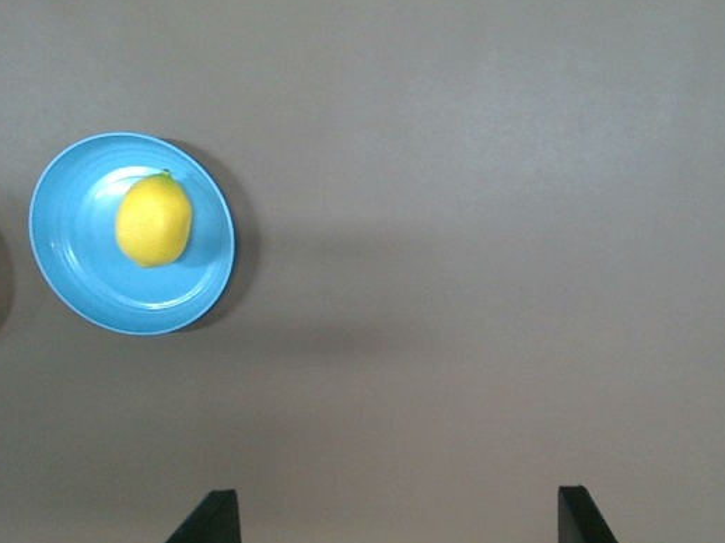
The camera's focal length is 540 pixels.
**Question:** Can you estimate how far the lemon near (154, 217) is from the blue plate near (129, 298)? Give it in metres.
**Answer:** 0.115 m

**Question:** Looking at the picture, what's the actual width of the blue plate? Give it in metres.
**Answer:** 0.195 m

